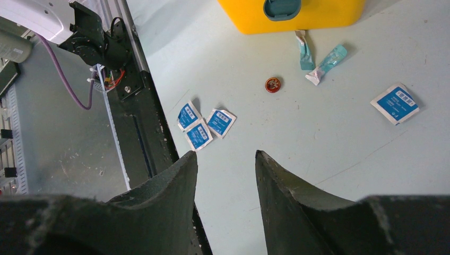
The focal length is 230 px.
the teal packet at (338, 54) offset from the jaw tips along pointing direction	0.233 metres.
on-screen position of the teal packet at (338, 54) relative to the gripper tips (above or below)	Above.
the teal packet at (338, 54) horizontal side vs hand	Right.
